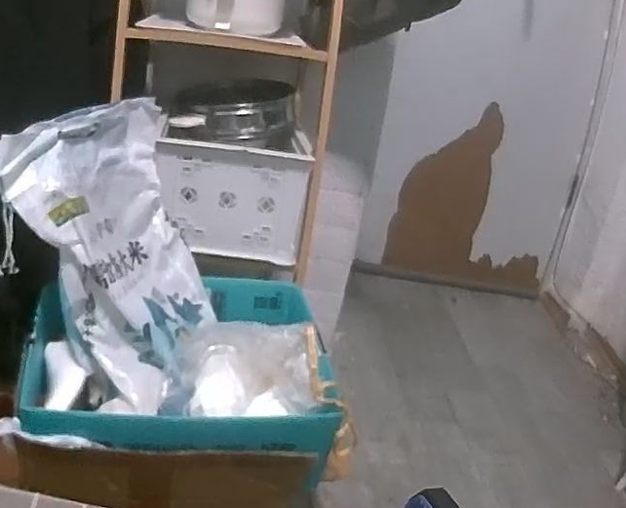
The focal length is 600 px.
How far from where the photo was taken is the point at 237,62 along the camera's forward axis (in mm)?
1053

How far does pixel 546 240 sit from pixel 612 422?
0.670m

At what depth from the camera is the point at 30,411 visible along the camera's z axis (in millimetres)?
536

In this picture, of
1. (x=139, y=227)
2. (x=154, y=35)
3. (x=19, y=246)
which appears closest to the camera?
(x=19, y=246)

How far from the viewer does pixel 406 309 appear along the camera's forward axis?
168.4cm

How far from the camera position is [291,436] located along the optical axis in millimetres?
623

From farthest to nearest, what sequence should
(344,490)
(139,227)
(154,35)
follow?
(344,490)
(154,35)
(139,227)

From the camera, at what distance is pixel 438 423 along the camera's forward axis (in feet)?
4.104

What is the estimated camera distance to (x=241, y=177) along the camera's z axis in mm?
810

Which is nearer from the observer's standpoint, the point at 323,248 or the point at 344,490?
the point at 344,490

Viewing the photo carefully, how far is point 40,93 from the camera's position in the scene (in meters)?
0.644

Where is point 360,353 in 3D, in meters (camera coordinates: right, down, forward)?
(0.116, 0.234, 1.433)

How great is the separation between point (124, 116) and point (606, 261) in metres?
1.542

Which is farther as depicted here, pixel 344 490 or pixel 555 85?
pixel 555 85

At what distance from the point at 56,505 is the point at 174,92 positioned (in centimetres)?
79.1

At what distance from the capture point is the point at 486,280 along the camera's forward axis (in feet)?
6.269

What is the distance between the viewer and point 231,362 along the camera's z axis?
65.1cm

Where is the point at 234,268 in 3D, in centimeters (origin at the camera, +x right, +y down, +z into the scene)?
(-11.4, 2.1, 87.0)

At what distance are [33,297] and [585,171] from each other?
5.463 ft

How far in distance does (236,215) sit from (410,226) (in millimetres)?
1047

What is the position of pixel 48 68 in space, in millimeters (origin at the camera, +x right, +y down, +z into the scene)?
(-310, -236, 662)

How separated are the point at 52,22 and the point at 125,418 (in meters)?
0.503

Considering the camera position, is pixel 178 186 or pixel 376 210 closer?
pixel 178 186
